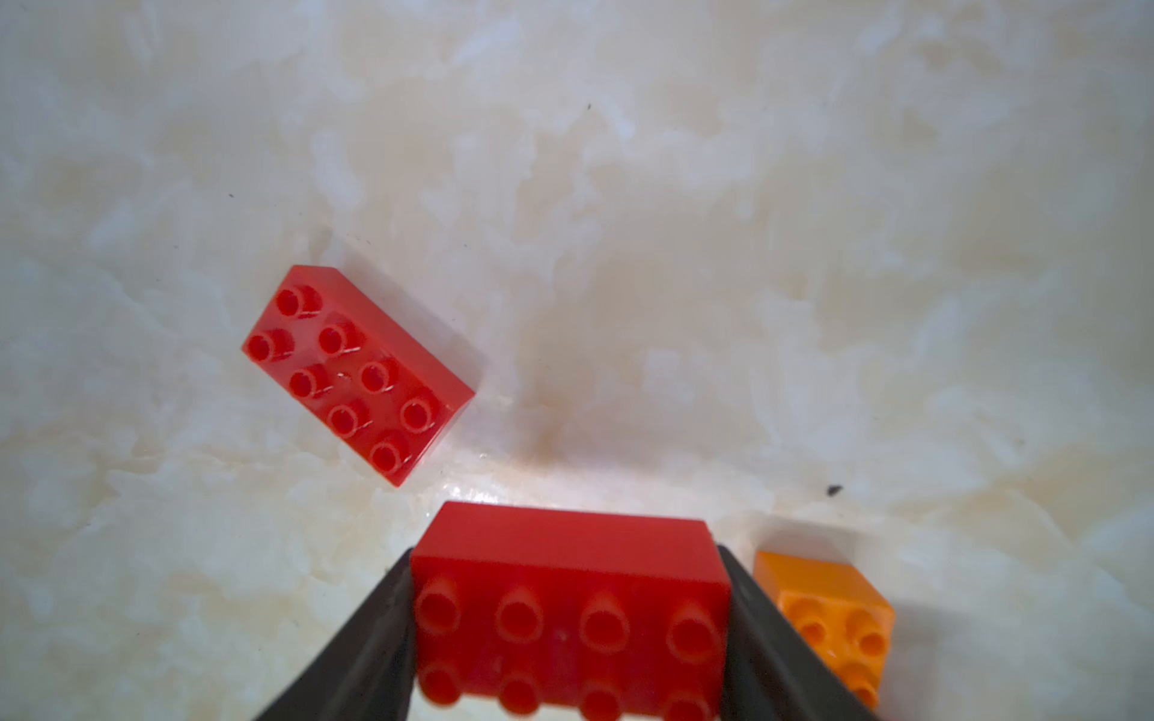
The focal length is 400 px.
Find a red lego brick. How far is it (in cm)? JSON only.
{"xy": [338, 354], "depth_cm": 11.1}
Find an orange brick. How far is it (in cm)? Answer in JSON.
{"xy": [827, 599], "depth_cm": 11.3}
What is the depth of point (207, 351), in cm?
14.1
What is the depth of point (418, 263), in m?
0.131
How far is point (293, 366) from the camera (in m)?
0.115
